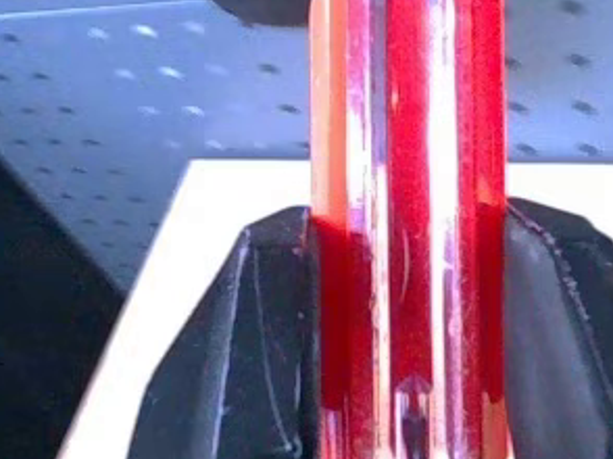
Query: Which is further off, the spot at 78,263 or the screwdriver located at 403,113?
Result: the spot at 78,263
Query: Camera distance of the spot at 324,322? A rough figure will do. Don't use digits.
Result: ten centimetres
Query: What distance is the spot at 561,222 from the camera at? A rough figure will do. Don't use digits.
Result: nine centimetres
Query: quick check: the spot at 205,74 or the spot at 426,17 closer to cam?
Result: the spot at 426,17
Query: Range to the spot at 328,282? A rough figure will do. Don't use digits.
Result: ten centimetres
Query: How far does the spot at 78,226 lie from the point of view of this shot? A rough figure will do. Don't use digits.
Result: fifty-one centimetres
